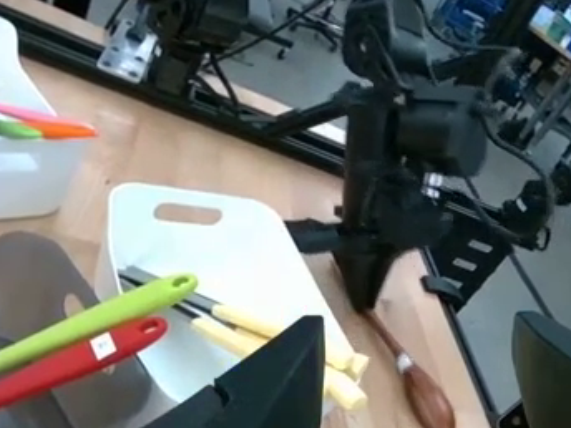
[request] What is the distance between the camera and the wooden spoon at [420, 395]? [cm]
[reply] 46.2 centimetres
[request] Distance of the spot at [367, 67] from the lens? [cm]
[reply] 47.7 centimetres
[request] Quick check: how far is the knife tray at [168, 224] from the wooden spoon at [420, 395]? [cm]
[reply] 26.4 centimetres
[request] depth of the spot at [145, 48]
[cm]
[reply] 77.3 centimetres
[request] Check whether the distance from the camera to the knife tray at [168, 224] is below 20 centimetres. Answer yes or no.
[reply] No
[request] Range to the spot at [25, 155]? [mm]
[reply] 416 millimetres
